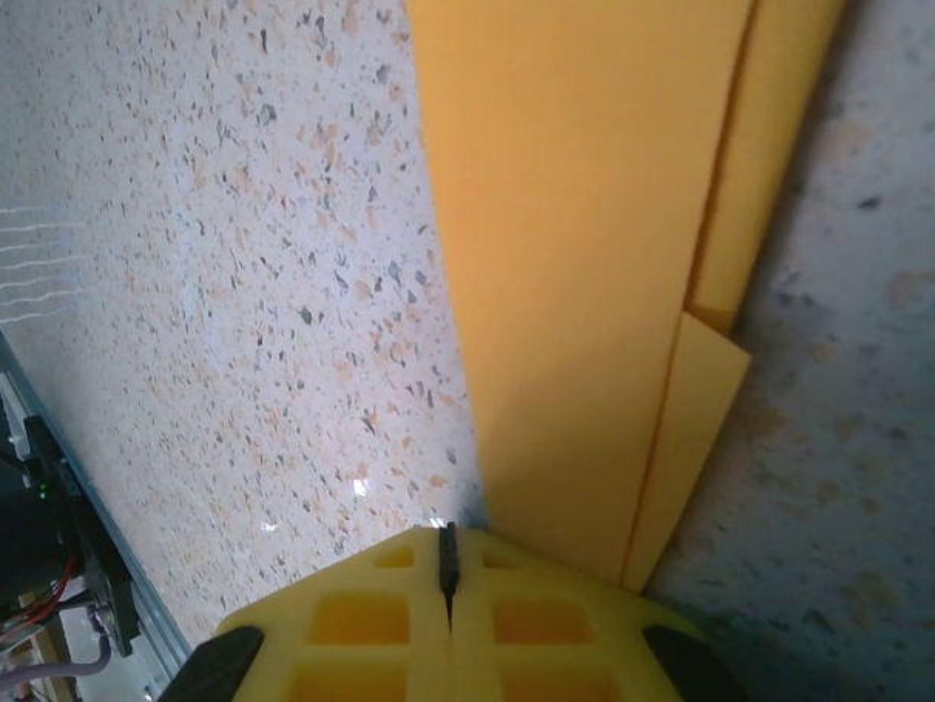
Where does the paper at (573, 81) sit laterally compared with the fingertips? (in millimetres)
11 right
